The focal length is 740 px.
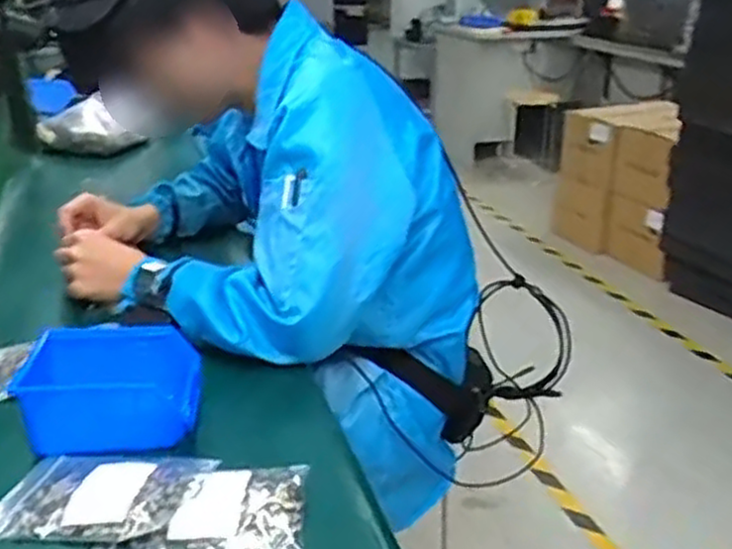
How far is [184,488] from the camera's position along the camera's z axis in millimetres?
584

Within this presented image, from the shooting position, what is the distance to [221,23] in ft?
2.93

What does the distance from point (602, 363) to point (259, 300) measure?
1.57m

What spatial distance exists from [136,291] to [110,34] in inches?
11.69

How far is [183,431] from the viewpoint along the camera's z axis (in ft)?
2.12

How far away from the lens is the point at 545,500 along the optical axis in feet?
5.49

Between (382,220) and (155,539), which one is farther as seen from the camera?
(382,220)

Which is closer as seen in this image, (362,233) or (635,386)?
(362,233)

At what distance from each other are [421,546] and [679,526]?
61.6 cm

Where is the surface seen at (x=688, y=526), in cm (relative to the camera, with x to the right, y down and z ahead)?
(71.0, 55.5, 159.7)

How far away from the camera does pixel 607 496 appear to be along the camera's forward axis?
1.68 metres

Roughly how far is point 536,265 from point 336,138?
217.2 centimetres

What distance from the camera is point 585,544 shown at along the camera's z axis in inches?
60.88

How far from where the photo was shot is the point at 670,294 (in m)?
2.74

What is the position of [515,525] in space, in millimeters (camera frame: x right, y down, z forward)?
(318, 534, 1565)

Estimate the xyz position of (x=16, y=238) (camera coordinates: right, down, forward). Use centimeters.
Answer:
(-53.0, -5.5, 115.6)

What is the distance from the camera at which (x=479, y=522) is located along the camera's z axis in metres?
1.52

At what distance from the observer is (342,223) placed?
2.633ft

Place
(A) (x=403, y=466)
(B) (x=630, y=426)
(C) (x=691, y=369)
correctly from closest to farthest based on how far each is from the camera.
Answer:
(A) (x=403, y=466) < (B) (x=630, y=426) < (C) (x=691, y=369)

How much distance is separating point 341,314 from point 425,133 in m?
0.26

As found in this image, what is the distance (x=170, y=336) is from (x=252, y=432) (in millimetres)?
143

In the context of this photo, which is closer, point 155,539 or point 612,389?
point 155,539

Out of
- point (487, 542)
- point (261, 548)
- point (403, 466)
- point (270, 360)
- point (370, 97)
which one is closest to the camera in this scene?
point (261, 548)
